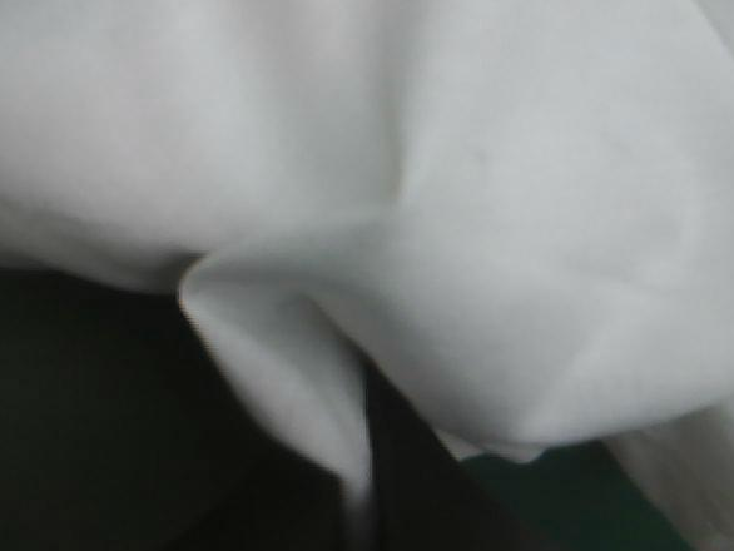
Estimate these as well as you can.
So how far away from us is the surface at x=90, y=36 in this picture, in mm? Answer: 79
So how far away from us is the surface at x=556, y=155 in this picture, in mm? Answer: 103
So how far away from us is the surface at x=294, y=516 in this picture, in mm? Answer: 71
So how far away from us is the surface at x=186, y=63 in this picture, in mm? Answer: 83
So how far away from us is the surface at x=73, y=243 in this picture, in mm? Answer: 85
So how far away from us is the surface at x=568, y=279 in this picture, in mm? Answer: 105
